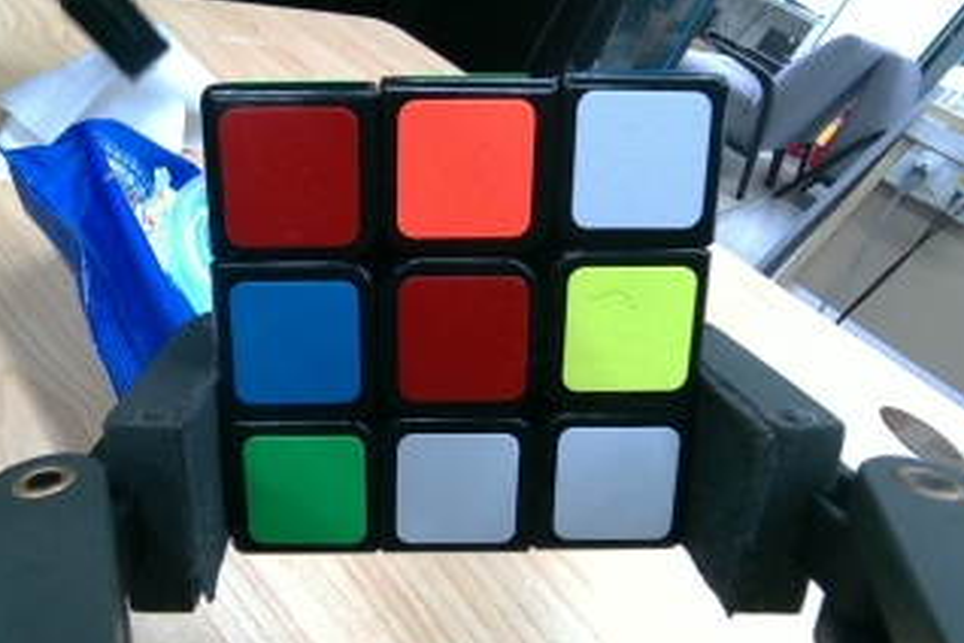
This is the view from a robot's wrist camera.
Does nudging the multicoloured plastic puzzle cube near (462, 219) toward the right edge of the picture mean closing in on the blue packet near (107, 189) sideways? no
In a horizontally mirrored copy of this shot, the blue packet near (107, 189) sits on which side of the multicoloured plastic puzzle cube near (462, 219), left or right? right
